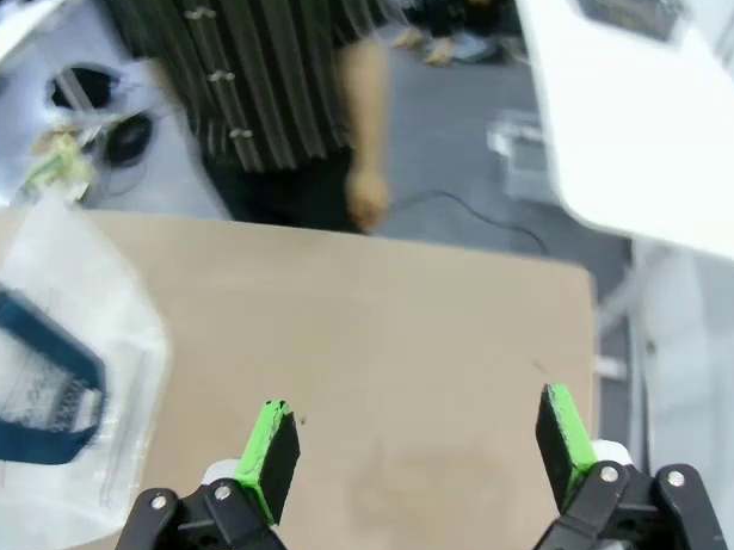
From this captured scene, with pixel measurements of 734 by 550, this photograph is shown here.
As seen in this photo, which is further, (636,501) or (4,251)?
(4,251)

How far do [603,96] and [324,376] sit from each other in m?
0.688

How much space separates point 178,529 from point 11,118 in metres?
3.914

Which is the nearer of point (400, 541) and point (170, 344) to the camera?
point (400, 541)

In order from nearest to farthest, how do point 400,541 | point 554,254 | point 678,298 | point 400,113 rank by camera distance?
point 400,541, point 678,298, point 554,254, point 400,113

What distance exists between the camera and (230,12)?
476 mm

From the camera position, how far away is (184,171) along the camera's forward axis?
189.1cm

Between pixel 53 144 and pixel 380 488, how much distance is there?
2515mm

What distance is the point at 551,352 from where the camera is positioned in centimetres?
47.8

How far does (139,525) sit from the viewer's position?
71mm

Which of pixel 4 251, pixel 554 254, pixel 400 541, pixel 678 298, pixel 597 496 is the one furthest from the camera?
pixel 554 254

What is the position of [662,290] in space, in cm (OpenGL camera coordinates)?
(101.7, -4.7, -125.1)

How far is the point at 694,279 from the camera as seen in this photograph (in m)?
1.059

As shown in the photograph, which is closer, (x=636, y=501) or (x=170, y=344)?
(x=636, y=501)

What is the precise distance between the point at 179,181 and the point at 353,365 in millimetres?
1702

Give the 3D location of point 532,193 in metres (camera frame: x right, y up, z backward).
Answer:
(0.669, 0.331, -1.650)

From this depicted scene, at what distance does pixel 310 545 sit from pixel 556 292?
416 mm

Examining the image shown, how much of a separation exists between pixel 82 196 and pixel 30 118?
1404 millimetres

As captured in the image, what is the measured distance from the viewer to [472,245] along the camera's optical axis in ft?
5.236

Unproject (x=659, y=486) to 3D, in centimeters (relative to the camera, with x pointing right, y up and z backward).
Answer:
(6.3, -4.5, -7.0)

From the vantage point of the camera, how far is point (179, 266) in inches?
21.90

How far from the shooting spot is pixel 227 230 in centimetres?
57.7

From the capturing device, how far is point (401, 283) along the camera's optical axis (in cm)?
52.9
